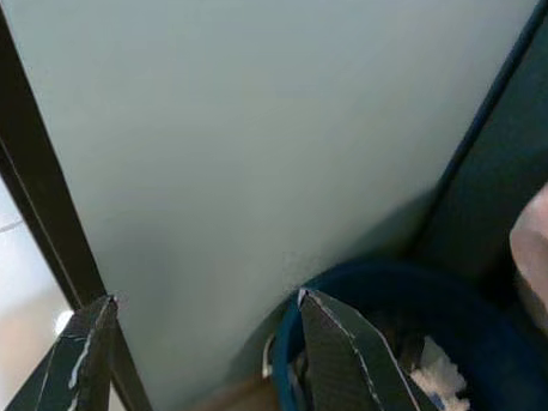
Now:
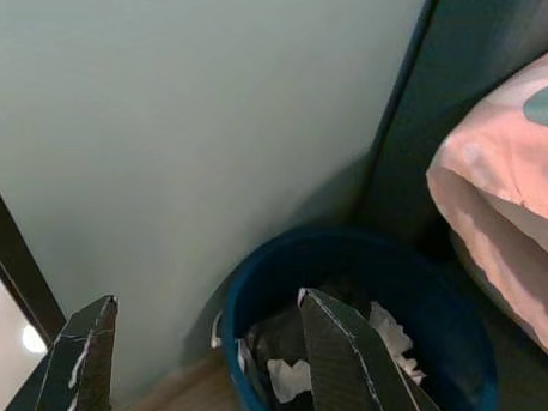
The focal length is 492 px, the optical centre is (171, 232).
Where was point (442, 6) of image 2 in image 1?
[532, 52]
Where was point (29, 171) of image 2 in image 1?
[117, 210]
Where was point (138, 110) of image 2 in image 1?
[224, 154]
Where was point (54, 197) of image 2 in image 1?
[136, 232]
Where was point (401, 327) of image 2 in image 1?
[455, 366]
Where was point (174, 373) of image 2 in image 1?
[217, 390]
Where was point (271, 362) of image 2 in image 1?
hidden
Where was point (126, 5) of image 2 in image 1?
[229, 62]
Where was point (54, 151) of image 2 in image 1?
[142, 192]
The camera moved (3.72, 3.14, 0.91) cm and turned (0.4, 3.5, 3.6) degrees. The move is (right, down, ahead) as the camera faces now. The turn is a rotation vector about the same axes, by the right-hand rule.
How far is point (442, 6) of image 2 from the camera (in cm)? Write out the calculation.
Match in image 1: (532, 52)
Lens distortion: small
With the camera's turn undone = (532, 52) rotated by (-0.4, -3.5, -3.6) degrees = (476, 43)
Parallax in y = 43 − 6 = 37 px
Pixels from centre = 43 − 232 = -189 px
Depth = (focal length × move down − pixels from centre × move ahead) / parallax = (492 × 3.14 − (-189) × 0.91) / 37 = (1544.88 − (-171.99)) / 37 = 1716.87 / 37 = 46.4 cm
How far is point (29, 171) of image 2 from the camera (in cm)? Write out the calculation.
Match in image 1: (117, 210)
Lens distortion: small
With the camera's turn undone = (117, 210) rotated by (-0.4, -3.5, -3.6) degrees = (85, 218)
Parallax in x = 85 − 29 = 56 px
Pixels from centre = 85 − 171 = -86 px
Depth = (focal length × move right − pixels from centre × move ahead) / parallax = (492 × 3.72 − (-86) × 0.91) / 56 = (1830.24 − (-78.26)) / 56 = 1908.5 / 56 = 34.1 cm
